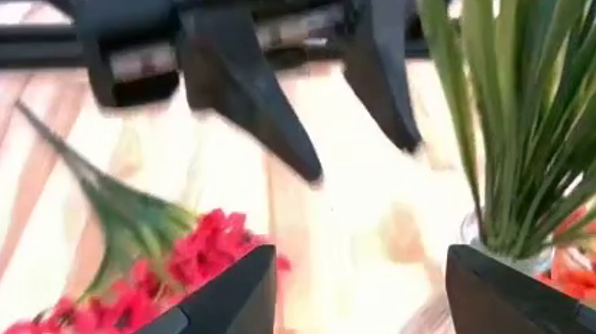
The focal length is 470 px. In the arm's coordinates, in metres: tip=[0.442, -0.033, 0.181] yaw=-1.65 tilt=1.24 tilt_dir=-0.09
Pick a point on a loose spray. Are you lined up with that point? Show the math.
Loose spray: pixel (136, 265)
Spot straight below the gripper: below the picture
Error right in the picture ≈ -0.133 m
Error up in the picture ≈ 0.132 m
Picture right, in the arm's axes = (cos(yaw), sin(yaw)) = (cos(-1.65), sin(-1.65)) = (-0.079, -0.997)
Picture up, in the arm's axes = (-sin(yaw), cos(yaw)) = (0.997, -0.079)
Move = error right × picture right + error up × picture up = -0.133 × (-0.079, -0.997) + 0.132 × (0.997, -0.079) = (0.142, 0.122) m
New position = tip + move = (0.442, -0.033) + (0.142, 0.122) = (0.584, 0.089) m
Length of the move = √(0.142² + 0.122²) = 0.187 m
Lined up (within 0.02 m)? 0.187 ≥ 0.02, so no
